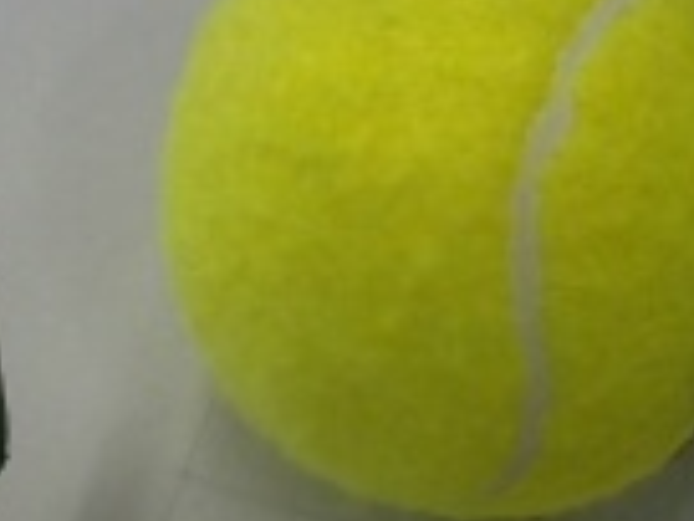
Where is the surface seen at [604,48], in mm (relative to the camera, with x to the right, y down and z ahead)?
(21, -17, 91)

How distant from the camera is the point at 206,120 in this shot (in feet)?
0.332

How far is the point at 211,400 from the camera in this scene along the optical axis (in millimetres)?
140

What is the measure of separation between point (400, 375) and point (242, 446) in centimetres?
4.9

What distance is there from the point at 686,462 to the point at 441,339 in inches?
2.67

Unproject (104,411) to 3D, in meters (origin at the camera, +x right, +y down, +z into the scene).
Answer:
(-0.030, 0.019, 0.137)

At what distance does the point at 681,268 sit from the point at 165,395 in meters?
0.071

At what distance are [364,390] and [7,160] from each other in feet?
0.266

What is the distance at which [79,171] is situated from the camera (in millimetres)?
157

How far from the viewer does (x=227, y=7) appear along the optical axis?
0.349 feet

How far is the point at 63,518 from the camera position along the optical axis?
0.129 metres

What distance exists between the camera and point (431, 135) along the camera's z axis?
0.089 m

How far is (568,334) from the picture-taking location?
9.0cm

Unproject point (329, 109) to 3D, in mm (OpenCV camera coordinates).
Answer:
(-1, -12, 92)

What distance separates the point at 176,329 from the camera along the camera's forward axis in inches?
5.70

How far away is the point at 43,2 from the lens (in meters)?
0.173
